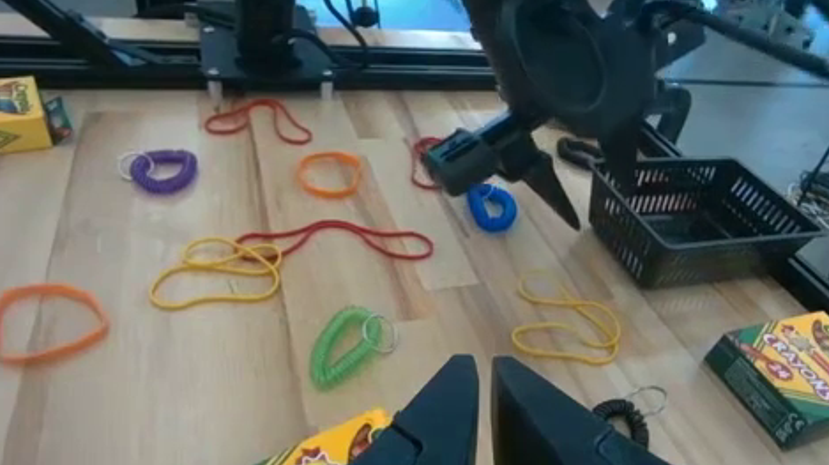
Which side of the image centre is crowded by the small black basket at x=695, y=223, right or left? Right
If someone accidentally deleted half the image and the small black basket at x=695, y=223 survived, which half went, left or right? Left
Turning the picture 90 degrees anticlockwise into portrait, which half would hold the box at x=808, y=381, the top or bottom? Top
